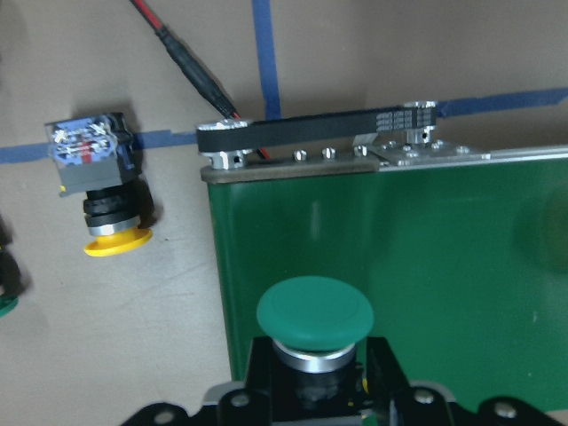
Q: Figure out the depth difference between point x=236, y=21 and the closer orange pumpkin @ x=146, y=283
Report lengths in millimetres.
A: I can't answer that: there isn't an orange pumpkin in the photo.
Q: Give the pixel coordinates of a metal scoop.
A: This image doesn't seem to have a metal scoop in it.
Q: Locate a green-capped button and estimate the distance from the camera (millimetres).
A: x=315, y=312, 135 millimeters
